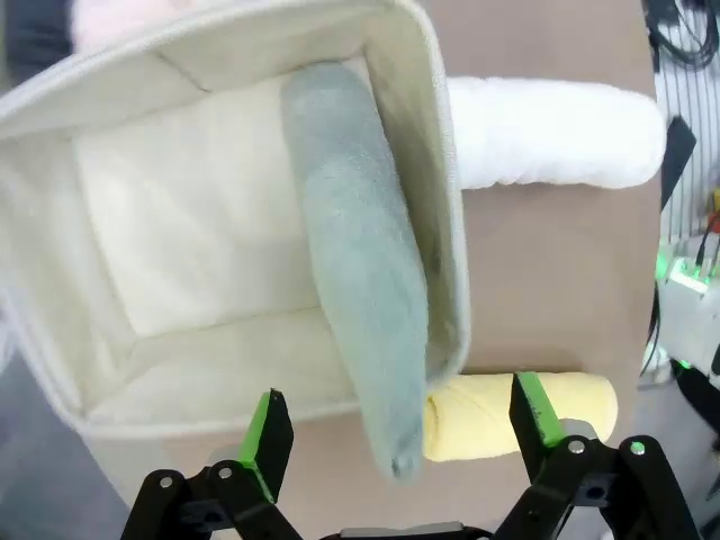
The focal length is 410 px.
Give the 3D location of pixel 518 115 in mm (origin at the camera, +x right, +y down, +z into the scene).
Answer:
(104, -105, 240)

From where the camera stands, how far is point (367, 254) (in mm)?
205

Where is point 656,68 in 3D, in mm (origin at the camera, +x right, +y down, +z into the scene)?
(431, -301, 422)

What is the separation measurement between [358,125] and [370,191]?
0.053 meters

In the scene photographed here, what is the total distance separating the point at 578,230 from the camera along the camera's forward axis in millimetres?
356

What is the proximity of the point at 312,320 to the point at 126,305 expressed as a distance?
6.91 inches

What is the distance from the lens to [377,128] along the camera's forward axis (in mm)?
252

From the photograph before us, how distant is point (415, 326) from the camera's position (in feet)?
0.634

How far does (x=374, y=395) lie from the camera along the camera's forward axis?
0.580 ft

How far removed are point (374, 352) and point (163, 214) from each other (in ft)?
0.746

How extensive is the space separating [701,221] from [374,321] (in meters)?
0.689

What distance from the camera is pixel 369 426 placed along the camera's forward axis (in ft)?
0.578

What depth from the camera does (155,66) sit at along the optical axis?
176 mm

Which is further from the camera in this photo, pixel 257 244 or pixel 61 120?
pixel 257 244

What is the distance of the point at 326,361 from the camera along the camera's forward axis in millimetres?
271

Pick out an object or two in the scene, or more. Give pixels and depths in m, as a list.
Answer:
- pale mint cone towel (360, 304): 0.197 m

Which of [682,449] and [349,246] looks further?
[682,449]
